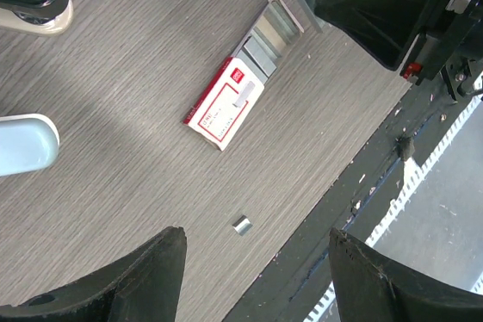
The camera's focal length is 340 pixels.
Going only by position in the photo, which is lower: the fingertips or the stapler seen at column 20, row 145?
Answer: the fingertips
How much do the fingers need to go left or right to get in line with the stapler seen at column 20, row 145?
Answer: 5 inches left
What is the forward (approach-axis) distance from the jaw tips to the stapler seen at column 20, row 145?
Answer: 2 inches
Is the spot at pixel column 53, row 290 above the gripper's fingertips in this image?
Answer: no
